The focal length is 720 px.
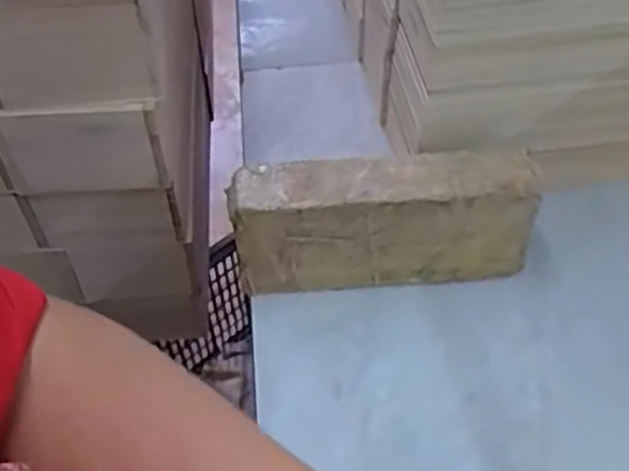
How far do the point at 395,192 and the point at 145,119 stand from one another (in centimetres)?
19.0

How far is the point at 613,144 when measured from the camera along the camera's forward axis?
0.572 m

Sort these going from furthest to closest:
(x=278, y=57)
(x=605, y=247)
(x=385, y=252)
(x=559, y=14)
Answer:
(x=278, y=57) → (x=605, y=247) → (x=385, y=252) → (x=559, y=14)

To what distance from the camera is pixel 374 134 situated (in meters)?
0.674

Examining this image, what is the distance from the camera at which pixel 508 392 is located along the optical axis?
0.514 m

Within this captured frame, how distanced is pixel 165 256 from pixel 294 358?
0.205 metres

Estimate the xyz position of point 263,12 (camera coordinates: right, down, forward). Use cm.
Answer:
(-6.0, -26.2, 82.5)

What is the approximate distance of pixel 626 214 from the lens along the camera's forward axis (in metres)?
0.597

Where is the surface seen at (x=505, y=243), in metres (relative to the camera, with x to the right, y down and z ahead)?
(0.136, 0.005, 0.531)

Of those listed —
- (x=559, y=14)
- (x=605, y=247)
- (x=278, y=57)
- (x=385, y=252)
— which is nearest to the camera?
(x=559, y=14)

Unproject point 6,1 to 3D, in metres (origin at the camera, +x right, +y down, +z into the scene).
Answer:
(-0.192, -0.146, 0.429)

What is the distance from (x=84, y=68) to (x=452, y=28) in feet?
0.810

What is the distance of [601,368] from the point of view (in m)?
0.529

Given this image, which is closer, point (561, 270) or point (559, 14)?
point (559, 14)

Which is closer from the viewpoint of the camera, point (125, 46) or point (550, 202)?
point (125, 46)

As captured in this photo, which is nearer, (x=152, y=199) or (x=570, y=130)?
(x=570, y=130)

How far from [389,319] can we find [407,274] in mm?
36

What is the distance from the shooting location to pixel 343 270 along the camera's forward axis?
0.540m

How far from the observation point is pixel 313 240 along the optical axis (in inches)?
20.08

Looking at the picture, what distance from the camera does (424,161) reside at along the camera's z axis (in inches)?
20.10

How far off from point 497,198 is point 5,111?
35.2 cm

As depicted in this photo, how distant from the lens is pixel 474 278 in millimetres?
559

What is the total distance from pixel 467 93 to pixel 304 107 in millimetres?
229
